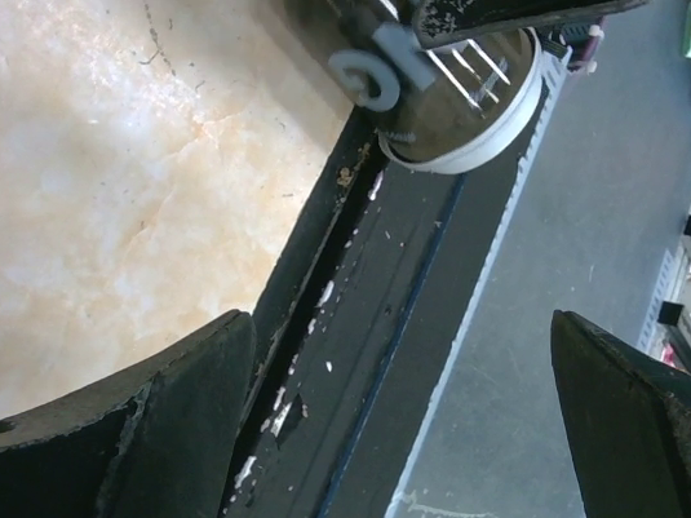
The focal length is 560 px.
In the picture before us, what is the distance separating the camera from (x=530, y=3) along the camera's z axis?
0.17 metres

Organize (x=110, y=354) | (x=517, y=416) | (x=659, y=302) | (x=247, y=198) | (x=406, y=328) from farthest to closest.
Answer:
1. (x=659, y=302)
2. (x=517, y=416)
3. (x=406, y=328)
4. (x=247, y=198)
5. (x=110, y=354)

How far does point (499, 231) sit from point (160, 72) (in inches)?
9.72

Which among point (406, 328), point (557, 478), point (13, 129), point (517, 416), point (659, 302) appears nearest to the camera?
point (13, 129)

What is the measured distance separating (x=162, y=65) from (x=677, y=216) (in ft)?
2.10

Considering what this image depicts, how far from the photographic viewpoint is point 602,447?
0.11 m

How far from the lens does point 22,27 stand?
186mm

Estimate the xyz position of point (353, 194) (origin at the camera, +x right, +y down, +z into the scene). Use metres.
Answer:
(0.005, -0.034, 0.294)

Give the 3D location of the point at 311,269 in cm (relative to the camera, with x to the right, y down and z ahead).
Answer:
(-1.6, 0.5, 28.3)

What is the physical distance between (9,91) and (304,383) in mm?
175

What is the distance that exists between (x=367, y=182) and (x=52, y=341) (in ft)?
0.54

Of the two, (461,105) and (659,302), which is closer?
(461,105)

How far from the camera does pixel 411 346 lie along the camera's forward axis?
33.4cm

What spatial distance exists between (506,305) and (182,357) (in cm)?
32.5

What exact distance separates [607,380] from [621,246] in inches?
19.32

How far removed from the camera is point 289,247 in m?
0.27

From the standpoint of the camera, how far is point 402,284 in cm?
32.5

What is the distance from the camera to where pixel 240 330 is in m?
0.14

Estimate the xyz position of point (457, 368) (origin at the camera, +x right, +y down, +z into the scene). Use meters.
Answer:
(0.076, 0.074, 0.370)

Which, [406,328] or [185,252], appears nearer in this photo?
[185,252]

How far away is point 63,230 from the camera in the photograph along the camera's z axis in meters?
0.20

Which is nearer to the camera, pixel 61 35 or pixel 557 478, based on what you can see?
pixel 61 35

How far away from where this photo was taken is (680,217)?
651 mm
